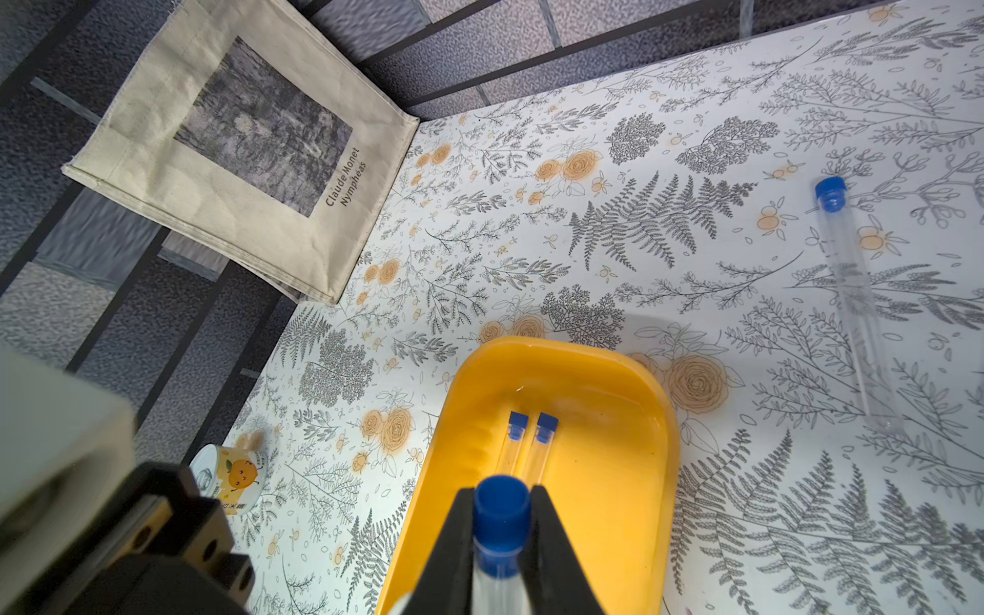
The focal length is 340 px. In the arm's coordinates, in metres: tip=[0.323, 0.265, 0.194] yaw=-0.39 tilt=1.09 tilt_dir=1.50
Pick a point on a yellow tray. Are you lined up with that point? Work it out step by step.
Yellow tray: pixel (613, 464)
Spot straight below the gripper: (498, 506)
Offset right in the picture ≈ -0.009 m (as if seen from straight overhead; perspective puts the point's pixel right of the landing spot)
Offset up in the picture ≈ 0.034 m
Picture right, in the arm's axes = (cos(yaw), sin(yaw)) = (cos(-0.39), sin(-0.39)) = (0.925, -0.380)
Picture up, in the arm's axes = (-sin(yaw), cos(yaw)) = (0.380, 0.925)
Move = offset right × picture right + offset up × picture up = -0.009 × (0.925, -0.380) + 0.034 × (0.380, 0.925) = (0.005, 0.035) m
Goal = tip + move = (0.323, 0.265) + (0.005, 0.035) = (0.328, 0.300) m
Distance to move = √(0.005² + 0.035²) = 0.035 m
Lined up (within 0.02 m)? 0.035 ≥ 0.02, so no
